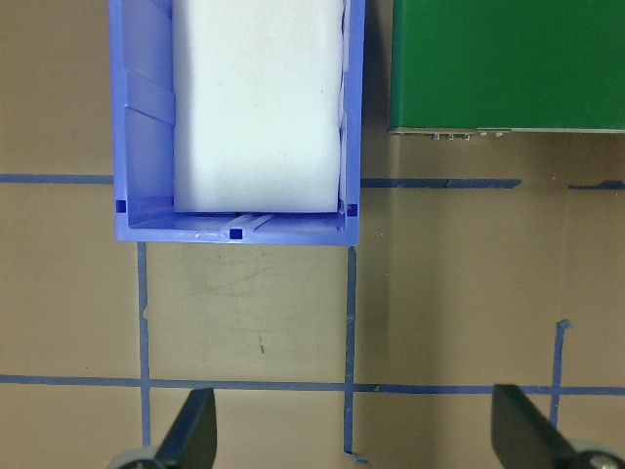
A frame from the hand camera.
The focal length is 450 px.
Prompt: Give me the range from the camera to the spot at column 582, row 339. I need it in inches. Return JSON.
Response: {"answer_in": 20.2}

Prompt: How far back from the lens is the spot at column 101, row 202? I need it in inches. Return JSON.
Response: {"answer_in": 20.2}

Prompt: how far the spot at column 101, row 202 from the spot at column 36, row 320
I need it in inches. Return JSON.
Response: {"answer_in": 6.5}

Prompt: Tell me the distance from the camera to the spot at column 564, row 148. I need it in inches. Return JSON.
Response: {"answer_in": 19.2}

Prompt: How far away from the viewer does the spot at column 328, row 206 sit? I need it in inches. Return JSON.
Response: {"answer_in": 18.7}

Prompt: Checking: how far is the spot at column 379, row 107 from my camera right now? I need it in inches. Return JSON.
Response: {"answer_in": 19.2}

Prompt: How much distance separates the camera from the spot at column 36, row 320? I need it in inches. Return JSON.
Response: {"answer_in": 21.0}

